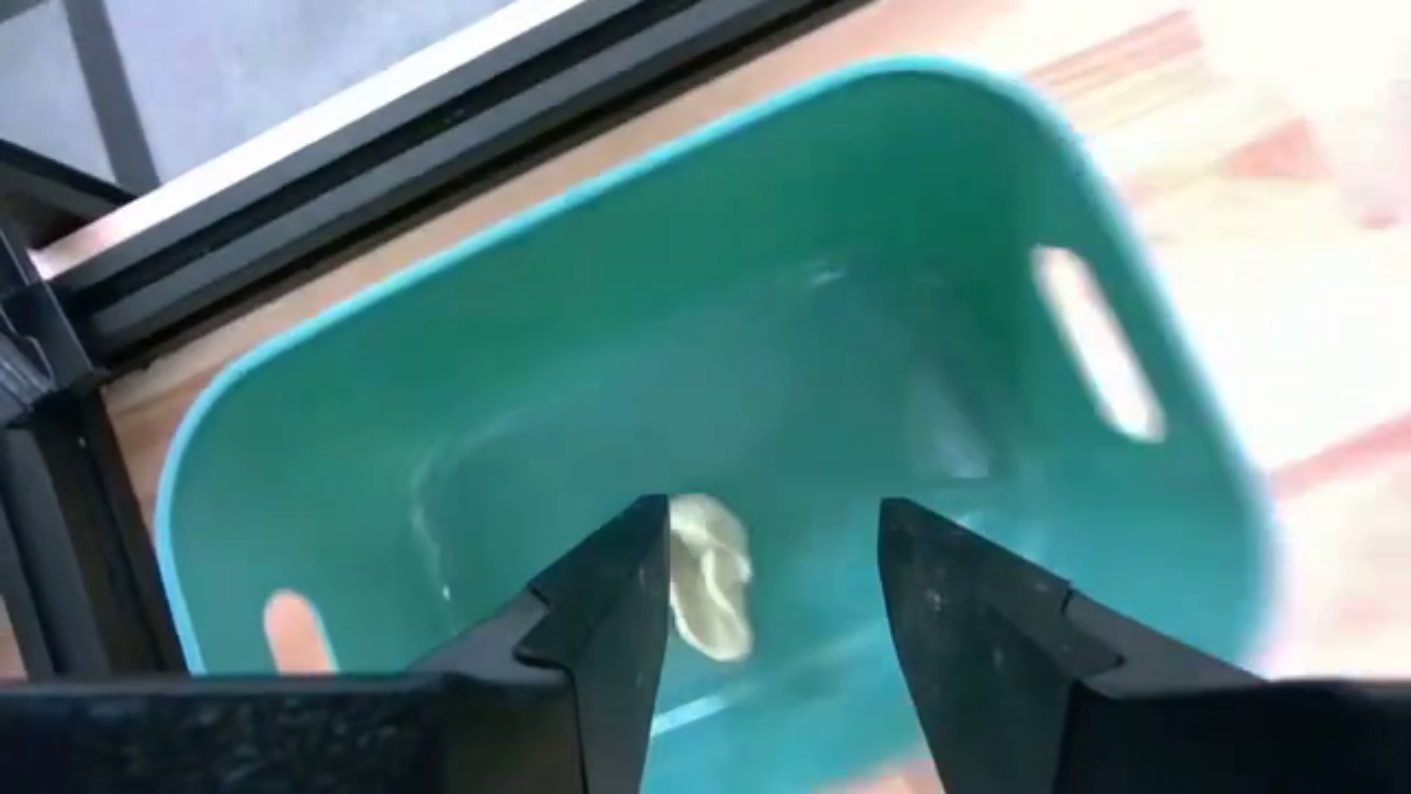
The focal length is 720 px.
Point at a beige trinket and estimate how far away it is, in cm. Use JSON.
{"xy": [706, 578], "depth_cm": 15.5}
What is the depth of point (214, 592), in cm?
12.2
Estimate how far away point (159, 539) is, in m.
0.12
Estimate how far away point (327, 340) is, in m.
0.12
